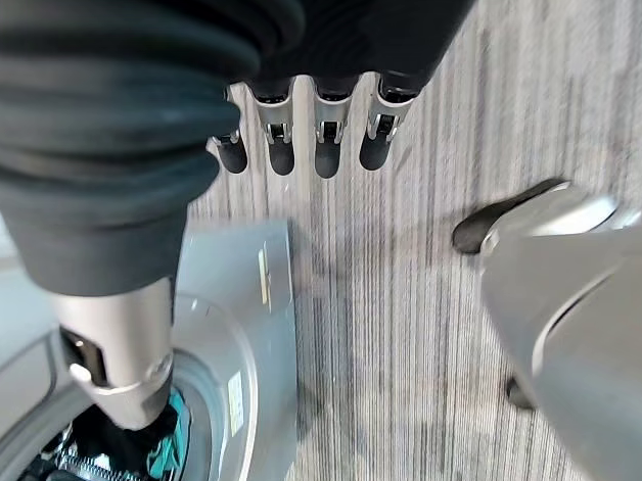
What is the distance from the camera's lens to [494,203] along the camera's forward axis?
54.9 centimetres

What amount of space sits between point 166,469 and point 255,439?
0.148 meters

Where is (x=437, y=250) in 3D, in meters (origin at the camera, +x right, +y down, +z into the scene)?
(0.203, 0.019, 0.580)

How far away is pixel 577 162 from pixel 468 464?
56.6 cm

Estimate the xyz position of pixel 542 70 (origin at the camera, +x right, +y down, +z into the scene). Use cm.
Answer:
(33.2, -25.4, 51.5)

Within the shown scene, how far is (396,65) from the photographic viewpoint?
81mm

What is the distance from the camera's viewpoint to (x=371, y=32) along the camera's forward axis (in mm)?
68

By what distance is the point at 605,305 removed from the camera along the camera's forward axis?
0.635 feet

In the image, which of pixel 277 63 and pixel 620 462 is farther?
pixel 620 462

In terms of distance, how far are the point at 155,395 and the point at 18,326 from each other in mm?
231

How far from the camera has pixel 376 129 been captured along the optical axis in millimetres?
146

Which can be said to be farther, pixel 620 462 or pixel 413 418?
pixel 413 418

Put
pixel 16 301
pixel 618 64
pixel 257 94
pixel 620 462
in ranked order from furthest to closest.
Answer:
pixel 618 64 > pixel 16 301 > pixel 620 462 > pixel 257 94

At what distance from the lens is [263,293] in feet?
1.672

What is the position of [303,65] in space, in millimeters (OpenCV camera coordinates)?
(-4, -40, 76)

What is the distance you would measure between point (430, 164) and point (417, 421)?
1.608ft

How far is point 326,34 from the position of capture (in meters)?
0.067

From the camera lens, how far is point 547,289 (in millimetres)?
217

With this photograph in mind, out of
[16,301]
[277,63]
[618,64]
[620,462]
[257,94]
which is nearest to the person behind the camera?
[277,63]

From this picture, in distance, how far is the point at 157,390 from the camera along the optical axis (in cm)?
7.0

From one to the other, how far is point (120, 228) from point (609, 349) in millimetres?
235

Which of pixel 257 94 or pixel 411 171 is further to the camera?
pixel 411 171

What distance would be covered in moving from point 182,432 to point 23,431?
200mm
